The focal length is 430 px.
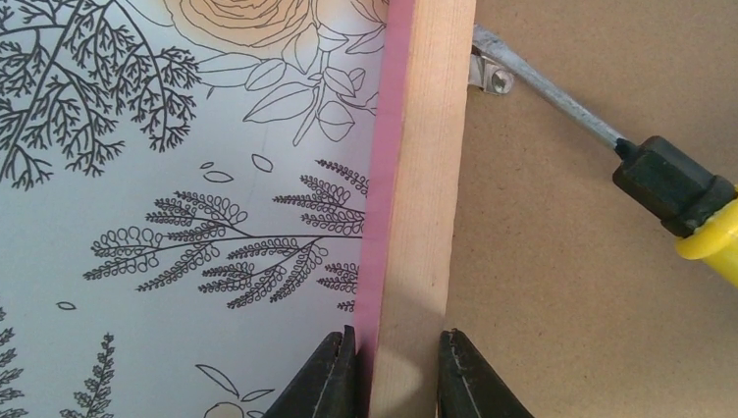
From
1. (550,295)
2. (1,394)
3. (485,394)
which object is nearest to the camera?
(485,394)

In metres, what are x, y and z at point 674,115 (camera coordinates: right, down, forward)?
(0.094, -0.029, 0.125)

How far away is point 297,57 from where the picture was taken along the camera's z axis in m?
0.103

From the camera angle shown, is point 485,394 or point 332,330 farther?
point 332,330

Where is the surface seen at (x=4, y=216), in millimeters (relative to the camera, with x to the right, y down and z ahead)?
(-72, 1, 86)

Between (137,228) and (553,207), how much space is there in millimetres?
102

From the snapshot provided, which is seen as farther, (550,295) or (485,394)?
(550,295)

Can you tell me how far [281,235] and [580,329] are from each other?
0.086 m

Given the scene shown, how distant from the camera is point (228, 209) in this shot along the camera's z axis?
0.321 ft

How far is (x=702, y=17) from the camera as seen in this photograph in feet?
0.423

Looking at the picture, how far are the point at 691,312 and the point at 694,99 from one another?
67 millimetres

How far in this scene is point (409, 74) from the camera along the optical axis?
0.089m

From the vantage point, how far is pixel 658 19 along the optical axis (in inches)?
4.88

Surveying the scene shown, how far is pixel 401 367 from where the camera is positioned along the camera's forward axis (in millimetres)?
87

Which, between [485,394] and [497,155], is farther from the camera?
[497,155]

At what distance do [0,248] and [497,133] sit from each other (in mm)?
111

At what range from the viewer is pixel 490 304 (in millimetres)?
109

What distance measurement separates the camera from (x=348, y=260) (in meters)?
0.106

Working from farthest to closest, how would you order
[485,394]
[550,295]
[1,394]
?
[550,295], [1,394], [485,394]

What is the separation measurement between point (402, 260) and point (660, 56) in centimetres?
10.7

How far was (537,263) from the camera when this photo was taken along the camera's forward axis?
0.112 metres

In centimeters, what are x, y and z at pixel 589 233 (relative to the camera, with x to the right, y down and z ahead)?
(6.2, 0.7, 11.7)

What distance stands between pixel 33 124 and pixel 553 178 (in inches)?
4.75
